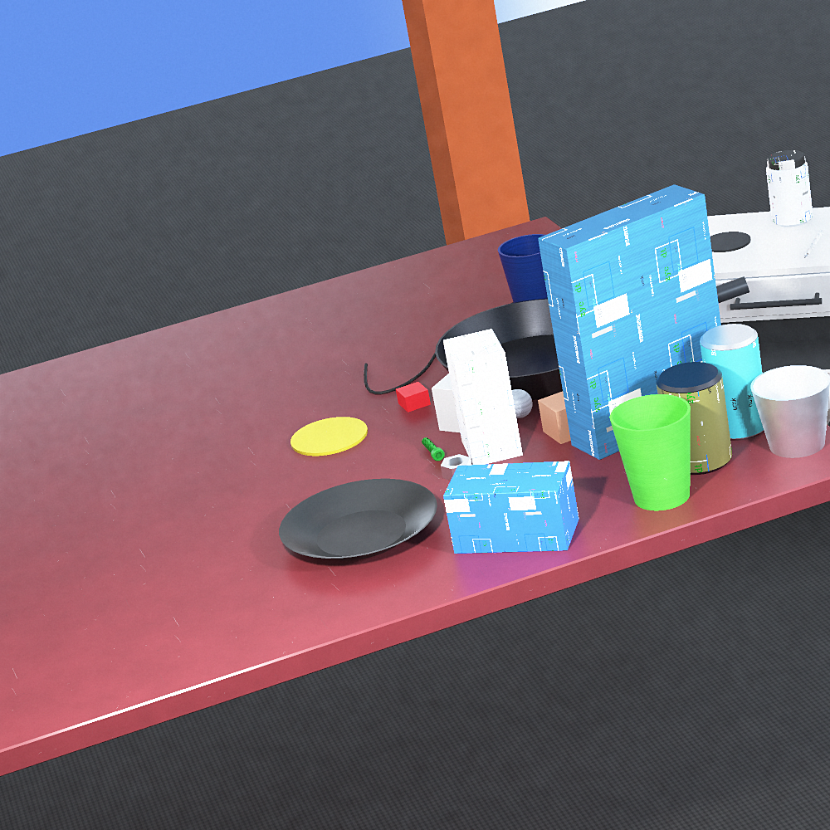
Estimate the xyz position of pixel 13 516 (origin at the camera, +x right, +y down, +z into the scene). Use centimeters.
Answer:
(-49.4, 12.5, 263.1)

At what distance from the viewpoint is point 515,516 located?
90.87 inches

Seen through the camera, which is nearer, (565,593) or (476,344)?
(476,344)

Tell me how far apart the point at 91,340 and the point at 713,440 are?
3.025 metres

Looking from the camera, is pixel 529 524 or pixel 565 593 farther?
pixel 565 593

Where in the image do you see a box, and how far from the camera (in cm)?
(627, 304), 244.4 cm

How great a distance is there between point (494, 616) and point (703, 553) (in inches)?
15.40

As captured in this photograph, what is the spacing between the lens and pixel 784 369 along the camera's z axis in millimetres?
2442

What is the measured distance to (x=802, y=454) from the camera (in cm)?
240.7

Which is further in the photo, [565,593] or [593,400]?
[565,593]

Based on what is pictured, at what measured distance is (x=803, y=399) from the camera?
236.5 cm

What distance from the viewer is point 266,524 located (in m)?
2.494

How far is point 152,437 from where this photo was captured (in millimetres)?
2769

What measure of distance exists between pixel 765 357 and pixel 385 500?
1509 mm

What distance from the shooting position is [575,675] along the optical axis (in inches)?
137.26

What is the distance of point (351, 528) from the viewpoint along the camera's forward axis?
2.438m

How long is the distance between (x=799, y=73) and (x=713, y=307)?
375.2cm

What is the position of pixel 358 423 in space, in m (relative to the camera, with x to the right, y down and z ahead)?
(-0.070, 0.011, 2.687)
